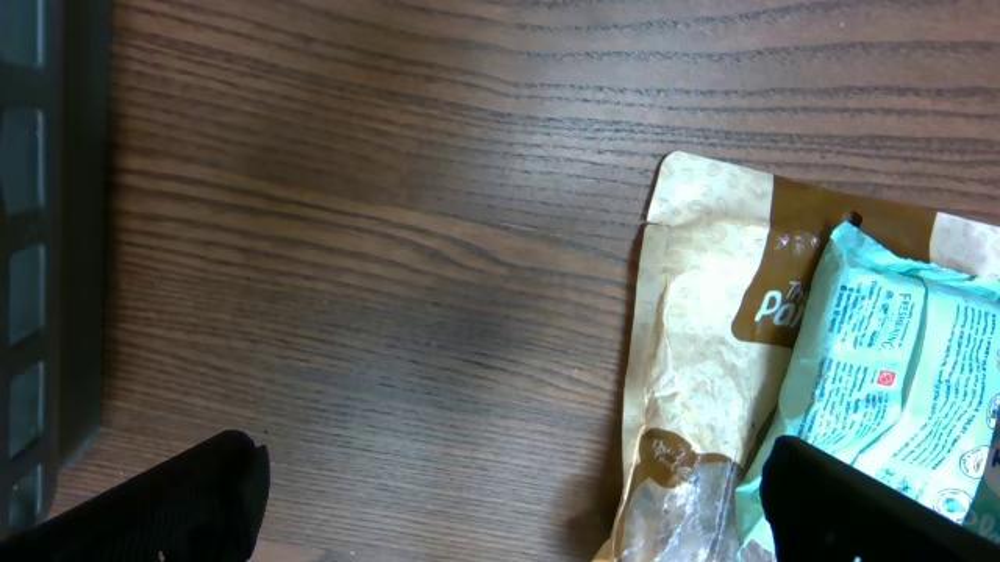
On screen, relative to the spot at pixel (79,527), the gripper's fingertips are higher.
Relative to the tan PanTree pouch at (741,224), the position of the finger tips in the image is lower.
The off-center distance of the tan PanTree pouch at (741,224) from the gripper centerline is 90mm to the right.
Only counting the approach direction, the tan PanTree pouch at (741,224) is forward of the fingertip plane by 107mm.
